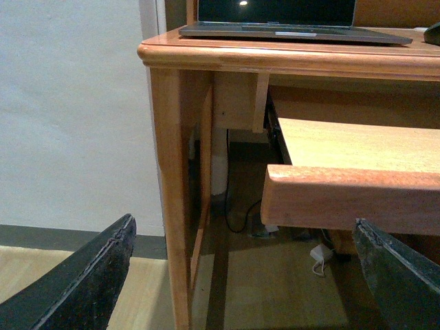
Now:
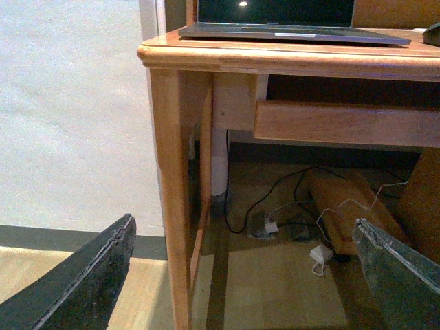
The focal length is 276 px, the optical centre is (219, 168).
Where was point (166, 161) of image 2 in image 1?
[166, 160]
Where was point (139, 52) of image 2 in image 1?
[139, 51]
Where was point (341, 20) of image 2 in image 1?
[342, 20]
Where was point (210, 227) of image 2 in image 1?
[209, 227]
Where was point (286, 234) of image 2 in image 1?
[286, 234]
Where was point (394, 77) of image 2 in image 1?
[396, 76]
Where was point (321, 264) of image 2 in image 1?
[321, 263]
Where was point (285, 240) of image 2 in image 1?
[285, 239]
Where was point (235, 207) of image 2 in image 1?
[235, 206]
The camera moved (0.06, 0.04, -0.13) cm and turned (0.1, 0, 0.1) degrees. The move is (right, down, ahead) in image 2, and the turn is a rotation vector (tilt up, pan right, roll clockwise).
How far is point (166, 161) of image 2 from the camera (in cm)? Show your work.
In image 1: (166, 160)
Lens distortion: small
Corrected for the turn = (166, 160) rotated by (-0.1, 0, -0.1) degrees = (166, 161)
Shift in x = 166 − 166 = 0 px, too small to triangulate
Estimated depth ≈ 40.2 cm
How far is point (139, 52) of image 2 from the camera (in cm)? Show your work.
In image 1: (139, 51)
Lens distortion: small
Corrected for the turn = (139, 51) rotated by (-0.1, 0, -0.1) degrees = (139, 52)
Shift in x = 139 − 139 = 0 px, too small to triangulate
Estimated depth ≈ 30.9 cm
